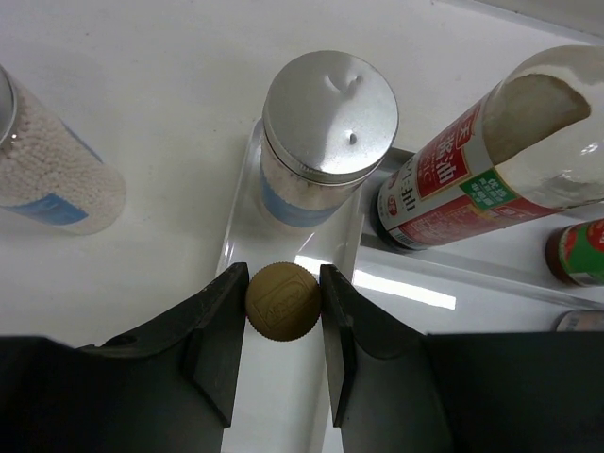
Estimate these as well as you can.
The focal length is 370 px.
the small yellow bottle breadth = 26 mm
the small yellow bottle-the grey-lidded jar closer to camera = the small yellow bottle
lens-to-tray distance = 293 mm
